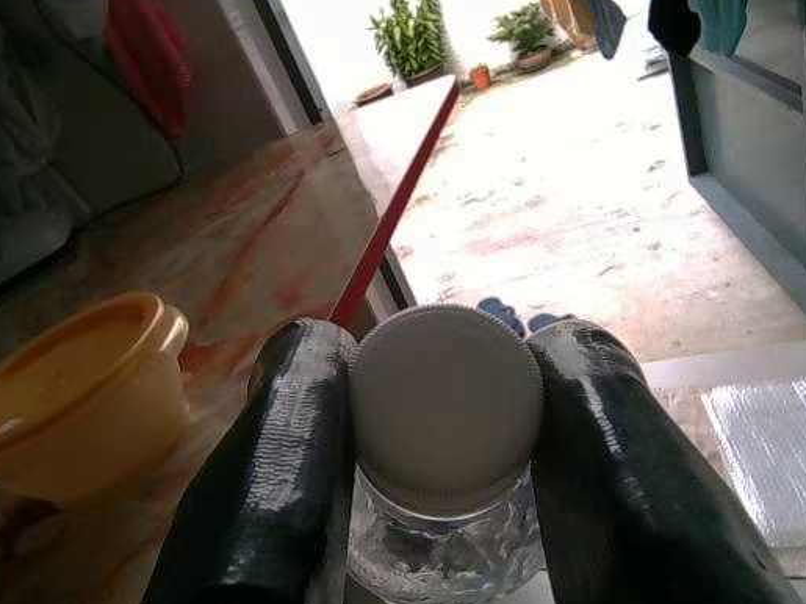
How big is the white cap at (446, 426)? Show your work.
Real size ≈ 2.9 cm
Opposite edges: (446, 305), (446, 515)
Apparent size = 515 - 305 = 210 px
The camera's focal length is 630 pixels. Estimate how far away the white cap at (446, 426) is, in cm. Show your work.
Depth = focal length × real size / apparent size = 630 × 2.9 / 210 = 8.7 cm
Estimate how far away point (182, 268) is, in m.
0.575
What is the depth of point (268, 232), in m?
0.560
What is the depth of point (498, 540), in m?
0.103
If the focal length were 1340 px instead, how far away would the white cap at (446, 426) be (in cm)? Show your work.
Depth = focal length × real size / apparent size = 1340 × 2.9 / 210 = 18.5 cm
